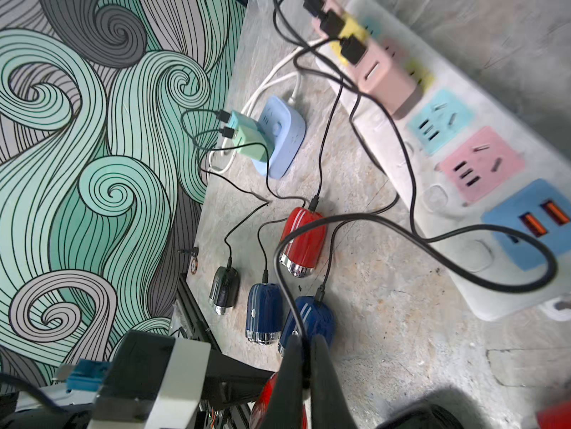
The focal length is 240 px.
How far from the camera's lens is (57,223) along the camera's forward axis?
549 millimetres

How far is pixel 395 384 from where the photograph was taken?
0.607 ft

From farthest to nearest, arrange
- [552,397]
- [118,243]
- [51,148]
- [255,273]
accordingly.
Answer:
[118,243]
[51,148]
[255,273]
[552,397]

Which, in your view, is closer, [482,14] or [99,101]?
[482,14]

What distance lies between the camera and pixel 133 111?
573mm

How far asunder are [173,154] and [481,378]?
0.68 m

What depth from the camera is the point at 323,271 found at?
262mm

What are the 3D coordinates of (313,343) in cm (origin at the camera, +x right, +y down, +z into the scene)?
(1.1, 4.4, 8.8)

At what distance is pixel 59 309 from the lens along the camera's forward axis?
0.58 m

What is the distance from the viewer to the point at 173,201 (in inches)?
25.85

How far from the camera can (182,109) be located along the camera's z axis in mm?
624

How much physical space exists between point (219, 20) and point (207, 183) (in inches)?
15.30

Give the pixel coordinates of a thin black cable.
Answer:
(435, 252)

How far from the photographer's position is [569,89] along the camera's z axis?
0.435 feet

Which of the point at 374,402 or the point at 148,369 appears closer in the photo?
the point at 148,369

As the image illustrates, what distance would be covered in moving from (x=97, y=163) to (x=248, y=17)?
48.2 cm

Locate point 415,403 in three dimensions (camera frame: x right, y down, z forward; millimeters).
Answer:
(97, 130, 173)

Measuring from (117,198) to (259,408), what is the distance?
0.57 m
